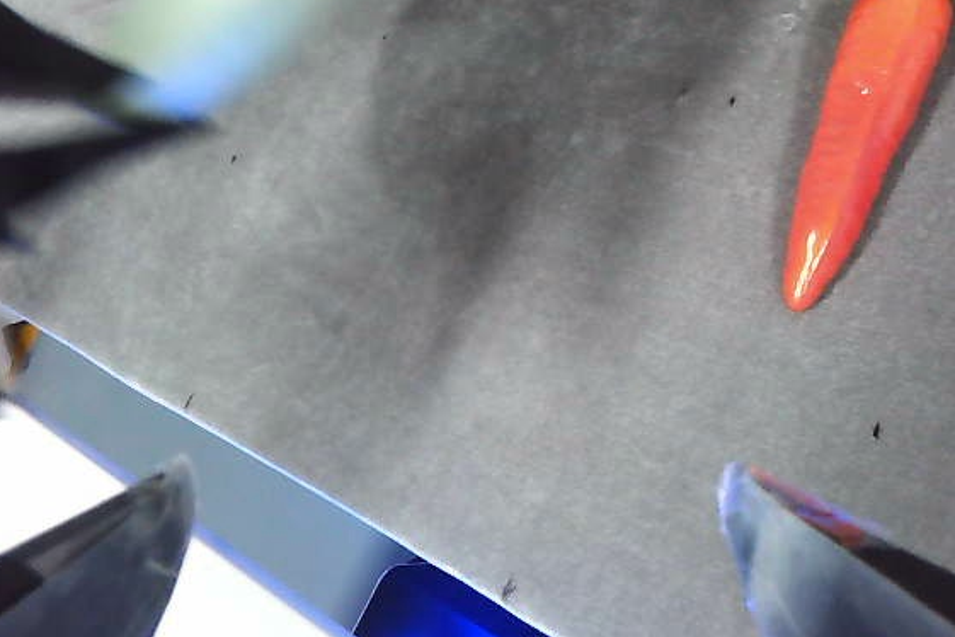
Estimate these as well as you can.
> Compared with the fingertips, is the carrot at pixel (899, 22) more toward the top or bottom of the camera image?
top
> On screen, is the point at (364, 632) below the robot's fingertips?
yes
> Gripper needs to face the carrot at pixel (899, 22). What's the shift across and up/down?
17.2 cm to the right, 7.8 cm up
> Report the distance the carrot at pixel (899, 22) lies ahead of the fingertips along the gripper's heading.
21.3 cm
